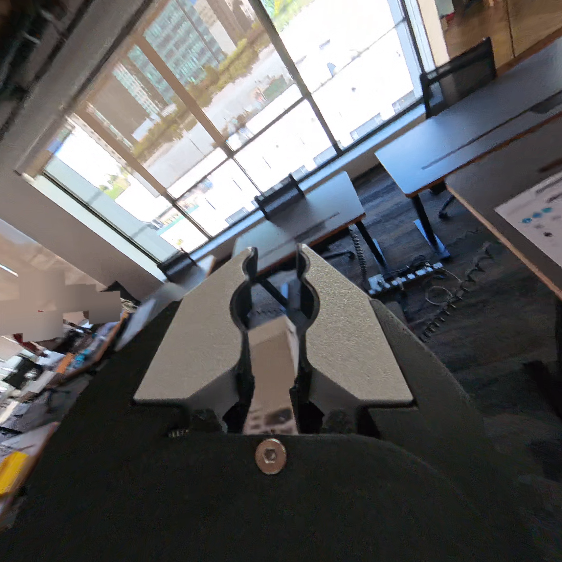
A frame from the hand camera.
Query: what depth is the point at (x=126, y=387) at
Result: 0.07m
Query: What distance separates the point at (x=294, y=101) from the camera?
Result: 3.17m
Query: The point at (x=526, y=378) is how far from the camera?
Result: 1.34m
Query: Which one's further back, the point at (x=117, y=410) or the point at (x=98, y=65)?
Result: the point at (x=98, y=65)
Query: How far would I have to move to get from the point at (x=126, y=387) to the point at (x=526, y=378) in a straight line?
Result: 1.84m
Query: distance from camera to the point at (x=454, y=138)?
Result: 1.61m
